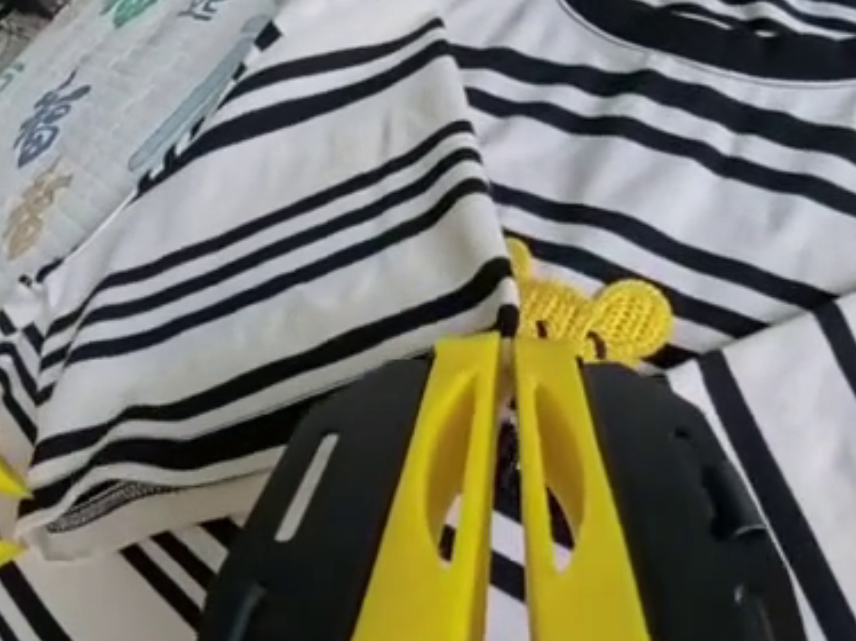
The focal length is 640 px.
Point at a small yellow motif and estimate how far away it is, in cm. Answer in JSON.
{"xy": [628, 321], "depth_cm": 18.8}
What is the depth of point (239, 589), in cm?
7.3
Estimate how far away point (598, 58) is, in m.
0.23
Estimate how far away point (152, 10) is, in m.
0.42
